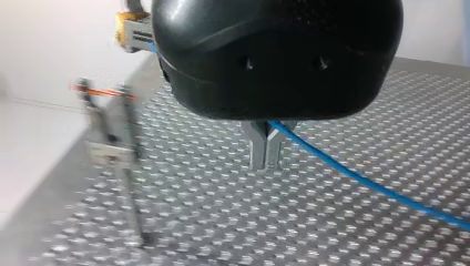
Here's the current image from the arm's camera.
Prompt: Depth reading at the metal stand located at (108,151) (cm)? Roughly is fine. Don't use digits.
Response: Twenty-four centimetres.

